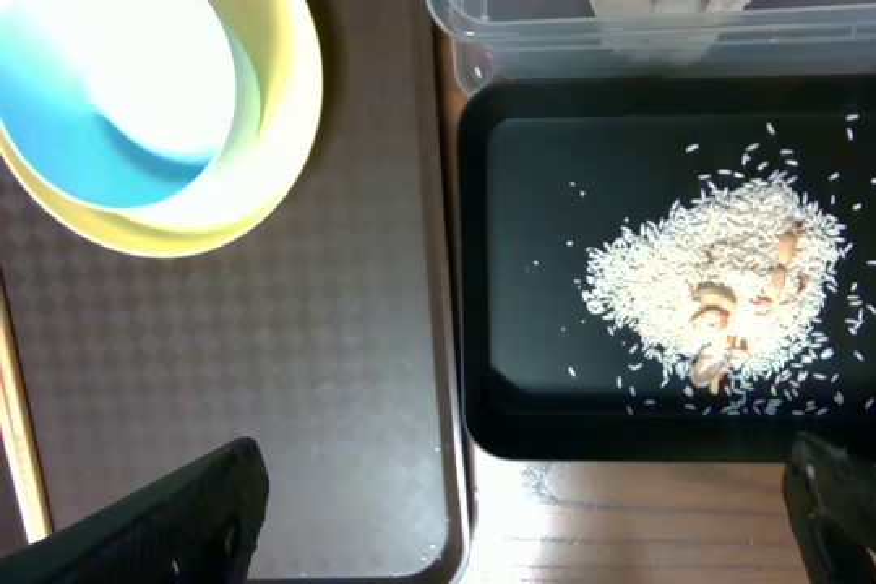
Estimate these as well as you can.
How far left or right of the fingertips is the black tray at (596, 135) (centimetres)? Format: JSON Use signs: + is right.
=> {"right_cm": 4.3}
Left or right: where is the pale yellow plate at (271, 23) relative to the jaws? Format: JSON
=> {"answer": "left"}
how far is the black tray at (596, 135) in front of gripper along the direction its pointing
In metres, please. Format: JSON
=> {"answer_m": 0.222}
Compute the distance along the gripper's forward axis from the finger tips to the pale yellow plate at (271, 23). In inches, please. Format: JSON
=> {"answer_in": 9.4}
